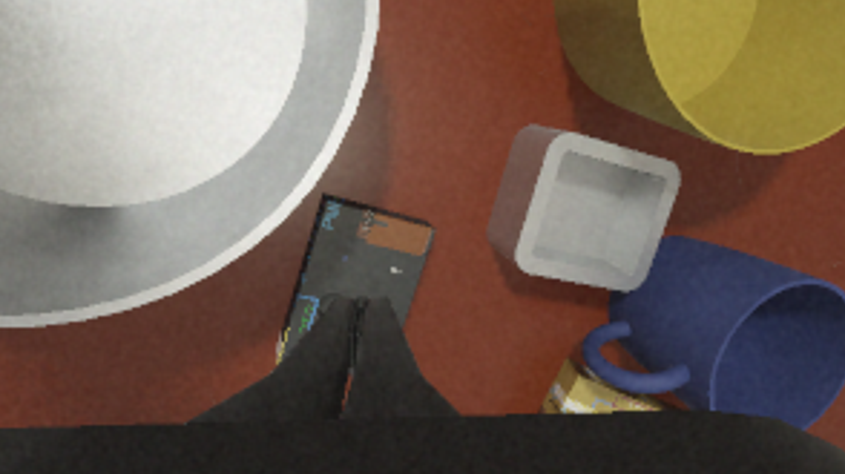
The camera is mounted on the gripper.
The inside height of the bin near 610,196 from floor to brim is 29 mm.
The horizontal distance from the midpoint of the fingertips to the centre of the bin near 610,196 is 145 mm.
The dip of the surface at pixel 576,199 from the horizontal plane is 0 degrees.
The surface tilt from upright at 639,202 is 1 degree.
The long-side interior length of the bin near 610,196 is 65 mm.
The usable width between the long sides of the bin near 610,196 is 55 mm.
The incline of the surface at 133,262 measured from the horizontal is 86 degrees.
